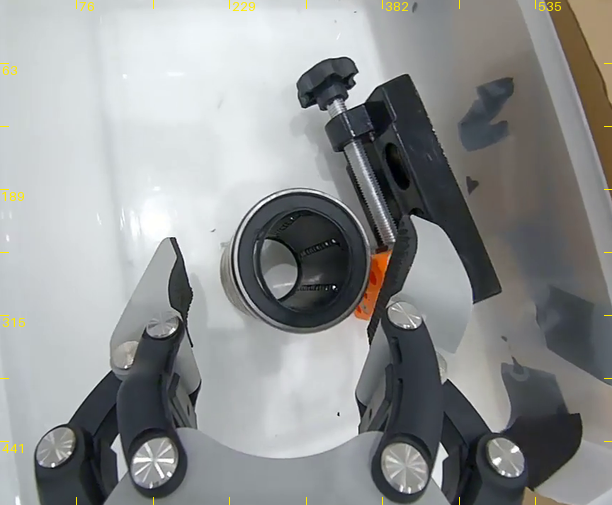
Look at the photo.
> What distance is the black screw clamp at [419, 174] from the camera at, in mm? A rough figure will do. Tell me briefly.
Roughly 150 mm.
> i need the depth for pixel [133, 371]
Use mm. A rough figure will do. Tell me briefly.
It's about 79 mm away.
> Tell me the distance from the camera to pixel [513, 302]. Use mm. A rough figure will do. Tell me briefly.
It's about 166 mm away.
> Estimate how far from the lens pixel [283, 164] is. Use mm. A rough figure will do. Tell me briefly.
Approximately 196 mm.
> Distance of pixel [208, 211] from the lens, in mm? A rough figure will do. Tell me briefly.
Roughly 183 mm.
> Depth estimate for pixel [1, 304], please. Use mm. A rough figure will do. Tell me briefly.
154 mm or so.
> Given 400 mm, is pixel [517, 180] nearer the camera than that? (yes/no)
Yes
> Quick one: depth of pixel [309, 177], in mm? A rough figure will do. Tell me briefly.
Maybe 199 mm.
